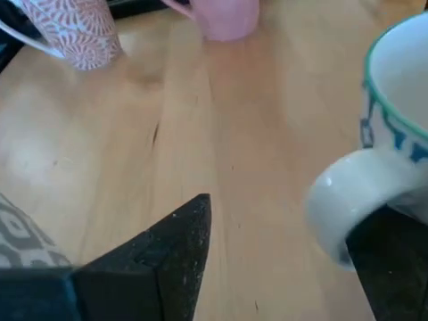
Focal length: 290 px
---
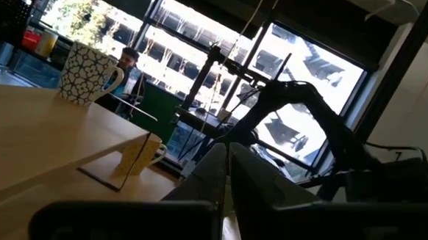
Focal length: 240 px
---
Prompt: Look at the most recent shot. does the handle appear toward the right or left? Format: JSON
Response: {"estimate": "left"}

